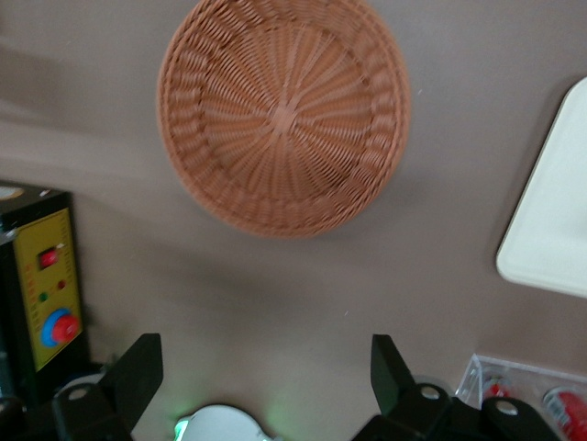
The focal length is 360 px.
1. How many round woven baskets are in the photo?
Just one
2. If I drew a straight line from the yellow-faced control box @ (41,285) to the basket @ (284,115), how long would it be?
0.414 m.
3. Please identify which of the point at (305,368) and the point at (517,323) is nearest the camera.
The point at (517,323).
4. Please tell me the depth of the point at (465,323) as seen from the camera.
0.526 m.
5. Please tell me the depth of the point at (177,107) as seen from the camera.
0.429 m.
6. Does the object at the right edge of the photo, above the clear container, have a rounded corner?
Yes, it does
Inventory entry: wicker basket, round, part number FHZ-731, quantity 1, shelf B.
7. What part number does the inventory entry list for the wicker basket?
The part number listed for the wicker basket is FHZ-731.
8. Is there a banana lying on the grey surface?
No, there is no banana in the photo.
